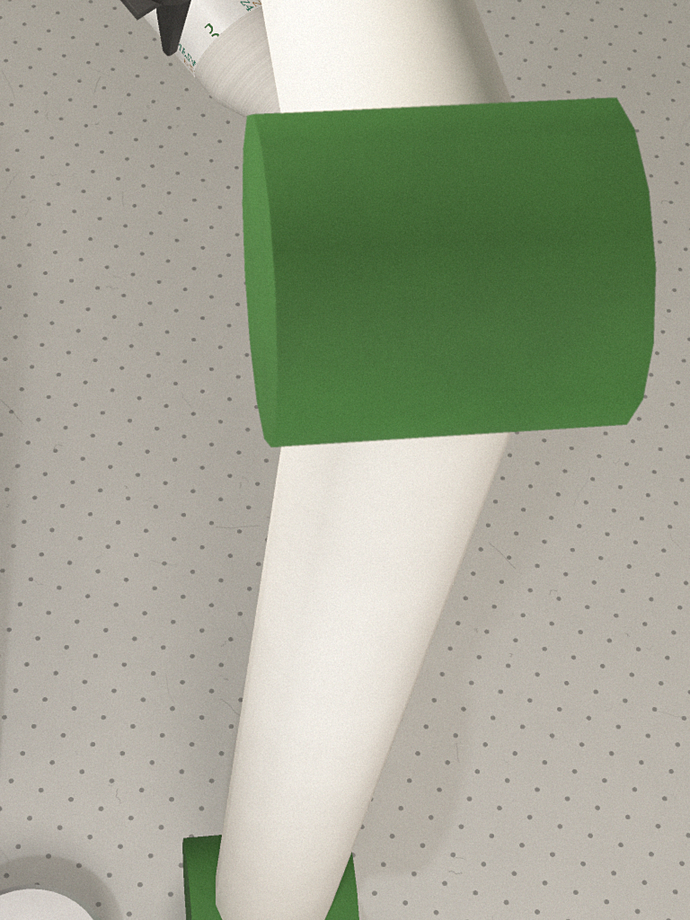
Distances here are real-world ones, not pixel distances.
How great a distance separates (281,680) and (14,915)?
1.692 ft

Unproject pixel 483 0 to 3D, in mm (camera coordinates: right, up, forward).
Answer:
(95, 316, 1559)

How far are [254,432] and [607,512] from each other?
0.22m

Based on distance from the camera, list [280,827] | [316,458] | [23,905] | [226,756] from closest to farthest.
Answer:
[316,458], [280,827], [23,905], [226,756]

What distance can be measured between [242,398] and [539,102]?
90.4 cm

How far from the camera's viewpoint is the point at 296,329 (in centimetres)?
45.0

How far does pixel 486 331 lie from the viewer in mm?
456

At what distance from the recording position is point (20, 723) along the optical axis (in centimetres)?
124.9

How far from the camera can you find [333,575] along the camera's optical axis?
58.9cm

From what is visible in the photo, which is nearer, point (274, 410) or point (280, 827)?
point (274, 410)

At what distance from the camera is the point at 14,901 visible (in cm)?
115.9

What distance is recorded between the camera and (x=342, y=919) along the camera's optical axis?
1.05 meters

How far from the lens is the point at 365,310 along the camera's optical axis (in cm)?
45.1

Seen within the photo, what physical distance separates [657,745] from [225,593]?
259 millimetres

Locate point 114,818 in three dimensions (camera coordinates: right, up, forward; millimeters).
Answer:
(-124, -193, 1224)

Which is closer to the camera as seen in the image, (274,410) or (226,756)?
(274,410)

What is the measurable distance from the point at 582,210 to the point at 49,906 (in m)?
0.78

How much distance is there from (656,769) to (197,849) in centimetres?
31.5

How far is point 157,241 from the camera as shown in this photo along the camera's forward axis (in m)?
1.43

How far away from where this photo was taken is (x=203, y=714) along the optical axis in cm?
126.0

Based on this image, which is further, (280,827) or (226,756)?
(226,756)

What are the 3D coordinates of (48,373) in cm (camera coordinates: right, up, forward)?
(-17.9, 5.2, 137.3)

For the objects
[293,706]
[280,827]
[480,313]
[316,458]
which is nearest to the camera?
[480,313]
